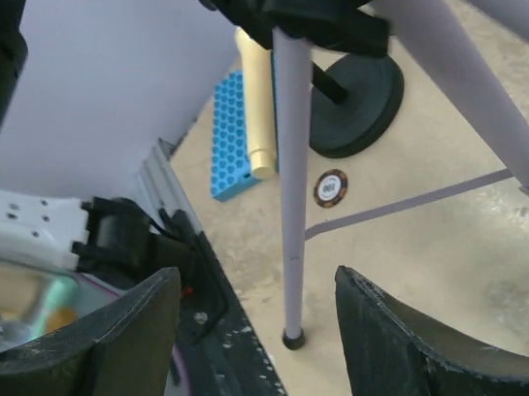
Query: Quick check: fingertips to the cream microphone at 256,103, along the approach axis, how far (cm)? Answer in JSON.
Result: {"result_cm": 33.4}
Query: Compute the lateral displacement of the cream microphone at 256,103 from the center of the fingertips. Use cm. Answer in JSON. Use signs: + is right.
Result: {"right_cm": 0.1}
